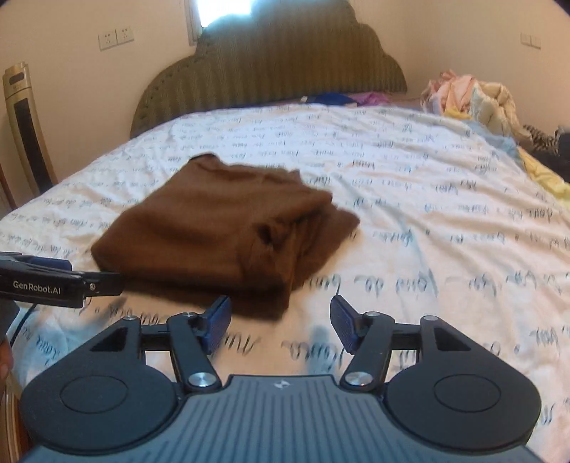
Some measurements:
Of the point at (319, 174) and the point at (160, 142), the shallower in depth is the point at (319, 174).
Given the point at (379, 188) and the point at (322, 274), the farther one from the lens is the point at (379, 188).
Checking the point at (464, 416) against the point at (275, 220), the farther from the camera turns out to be the point at (275, 220).
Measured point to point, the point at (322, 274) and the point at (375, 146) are 32.7 cm apart.
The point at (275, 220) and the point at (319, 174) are 19.2 cm apart.
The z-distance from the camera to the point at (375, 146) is 43.9 cm.
